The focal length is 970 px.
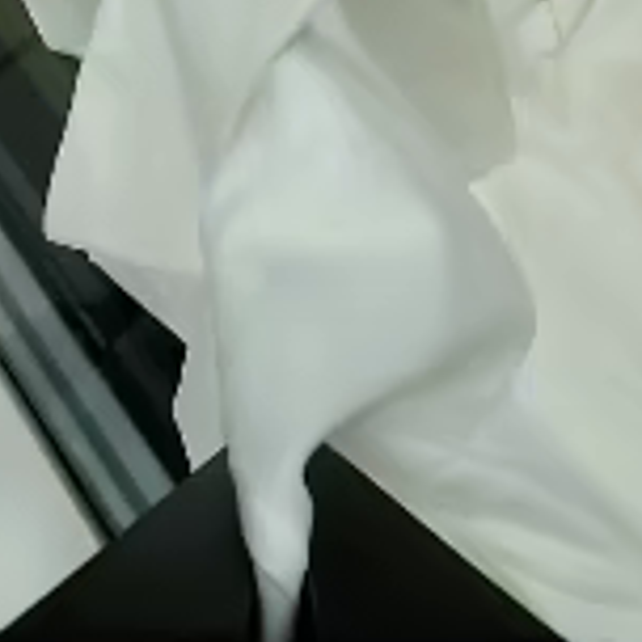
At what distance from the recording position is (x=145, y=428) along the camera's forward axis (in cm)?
47.3

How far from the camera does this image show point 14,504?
473 millimetres

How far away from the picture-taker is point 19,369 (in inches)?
19.78

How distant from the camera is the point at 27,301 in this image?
0.518 m

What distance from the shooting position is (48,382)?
0.496 metres

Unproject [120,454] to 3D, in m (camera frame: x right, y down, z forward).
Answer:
(-0.099, 0.066, 0.471)

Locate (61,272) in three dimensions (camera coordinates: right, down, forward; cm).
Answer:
(-14.1, -2.7, 52.2)

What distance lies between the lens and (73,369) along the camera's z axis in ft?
1.626

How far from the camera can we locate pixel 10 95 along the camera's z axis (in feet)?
1.896

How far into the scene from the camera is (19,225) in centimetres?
53.9

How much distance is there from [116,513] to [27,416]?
2.98 inches

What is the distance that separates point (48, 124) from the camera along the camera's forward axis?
1.849 ft

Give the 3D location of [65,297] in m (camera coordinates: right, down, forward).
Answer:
(-0.137, -0.013, 0.514)
